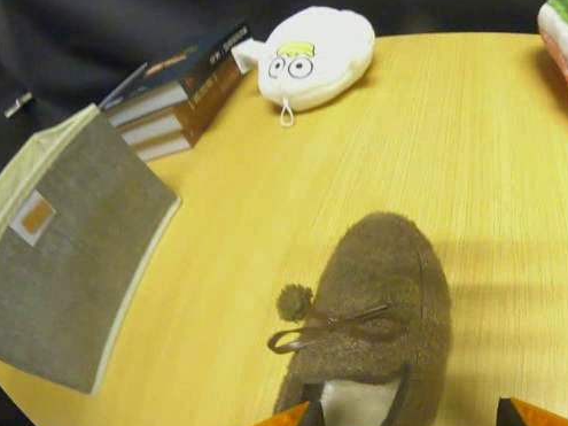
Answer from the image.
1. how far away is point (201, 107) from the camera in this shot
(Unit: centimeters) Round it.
55 cm
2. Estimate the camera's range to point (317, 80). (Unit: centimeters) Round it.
43 cm
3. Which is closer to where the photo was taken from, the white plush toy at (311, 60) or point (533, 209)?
point (533, 209)
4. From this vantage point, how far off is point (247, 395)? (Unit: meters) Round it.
0.25 m
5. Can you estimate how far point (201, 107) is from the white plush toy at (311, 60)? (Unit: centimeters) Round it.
20 cm
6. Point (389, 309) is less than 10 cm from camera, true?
no
